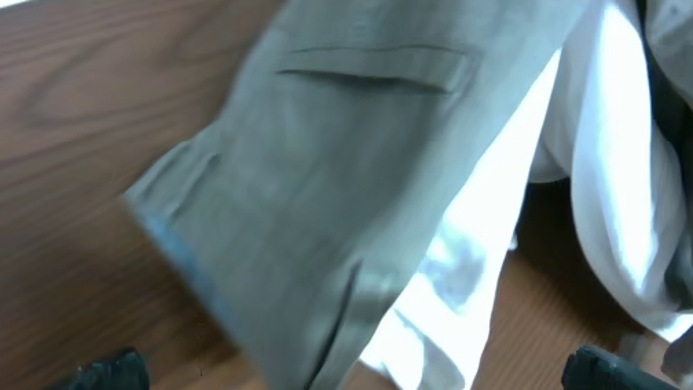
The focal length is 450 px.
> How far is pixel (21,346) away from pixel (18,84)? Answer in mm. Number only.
191
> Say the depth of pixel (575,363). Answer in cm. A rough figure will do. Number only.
9
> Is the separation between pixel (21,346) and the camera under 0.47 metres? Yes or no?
Yes.
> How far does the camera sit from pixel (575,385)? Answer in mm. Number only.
90
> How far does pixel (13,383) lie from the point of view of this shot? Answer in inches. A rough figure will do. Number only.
9
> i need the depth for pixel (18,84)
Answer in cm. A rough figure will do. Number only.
32
